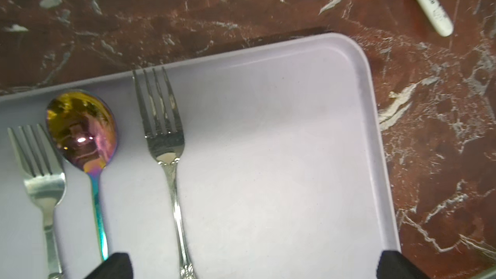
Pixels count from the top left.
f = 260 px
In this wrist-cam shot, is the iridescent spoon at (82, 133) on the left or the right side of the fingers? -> Left, I think.
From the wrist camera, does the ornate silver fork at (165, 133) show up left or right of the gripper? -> Left.
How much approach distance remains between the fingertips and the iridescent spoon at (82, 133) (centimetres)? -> Close to 7.8 centimetres.
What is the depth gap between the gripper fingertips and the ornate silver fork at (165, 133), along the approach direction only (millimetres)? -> That'd be 104 millimetres.
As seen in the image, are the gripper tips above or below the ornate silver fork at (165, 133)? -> In the image, the gripper tips are below the ornate silver fork at (165, 133).
